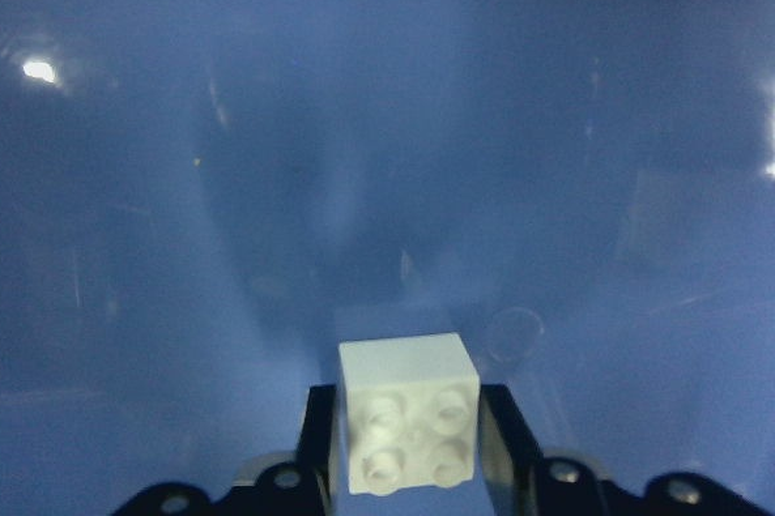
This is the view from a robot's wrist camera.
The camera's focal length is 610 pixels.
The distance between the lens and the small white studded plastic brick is 0.14 metres.
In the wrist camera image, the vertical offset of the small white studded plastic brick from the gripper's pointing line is 0.02 metres up.
